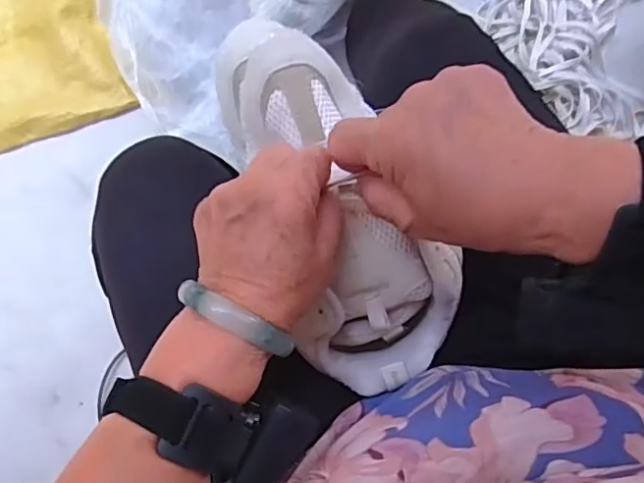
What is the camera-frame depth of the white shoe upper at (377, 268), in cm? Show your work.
Edges: (257, 17), (380, 394)
Actual size across the view ≈ 25.6 cm
Size in pixels = √((380 - 257)² + (394 - 17)²) = 397 px
Focal length ≈ 560 px
Distance from the camera = focal length × actual size / size in pixels = 560 × 25.6 / 397 = 36.1 cm
